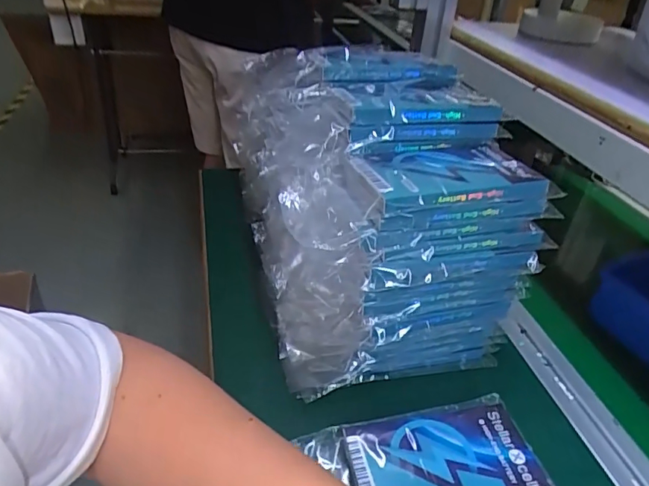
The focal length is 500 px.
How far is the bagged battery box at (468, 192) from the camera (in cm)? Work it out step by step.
Edge pixels: (352, 196), (546, 178)
True size ≈ 14.6 cm
Apparent size = sqrt((546 - 352)^2 + (196 - 178)^2) = 195 px
Distance from the camera = focal length * true size / apparent size = 500 * 14.6 / 195 = 37.4 cm
